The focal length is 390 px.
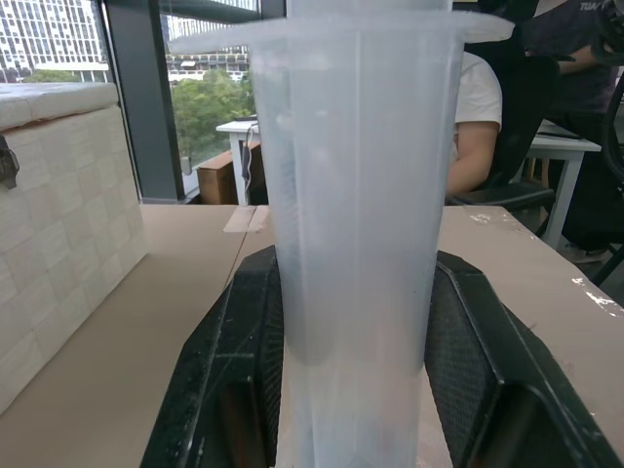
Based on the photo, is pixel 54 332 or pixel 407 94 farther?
pixel 54 332

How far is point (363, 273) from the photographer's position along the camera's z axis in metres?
0.074

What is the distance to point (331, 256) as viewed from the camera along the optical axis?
0.073 metres

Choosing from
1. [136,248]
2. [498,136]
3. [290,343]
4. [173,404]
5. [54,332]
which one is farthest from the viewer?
[498,136]

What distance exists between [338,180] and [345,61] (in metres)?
0.019

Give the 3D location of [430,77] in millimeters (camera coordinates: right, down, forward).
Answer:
(19, -26, 63)

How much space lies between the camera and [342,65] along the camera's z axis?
0.199ft

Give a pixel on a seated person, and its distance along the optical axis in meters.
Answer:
[478, 108], 0.875 meters

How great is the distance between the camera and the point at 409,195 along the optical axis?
0.225 feet

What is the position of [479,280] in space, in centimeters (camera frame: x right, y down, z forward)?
(3.3, 0.8, 7.5)

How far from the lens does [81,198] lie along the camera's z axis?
0.981 ft

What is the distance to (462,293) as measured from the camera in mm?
71

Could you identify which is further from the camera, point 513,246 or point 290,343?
point 513,246

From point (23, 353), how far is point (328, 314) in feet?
0.851

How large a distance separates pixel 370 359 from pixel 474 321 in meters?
0.026

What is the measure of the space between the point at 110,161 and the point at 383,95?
33.4cm

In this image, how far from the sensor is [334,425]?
0.093 meters

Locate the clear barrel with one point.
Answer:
[356, 195]

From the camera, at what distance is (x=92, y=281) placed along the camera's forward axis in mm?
318
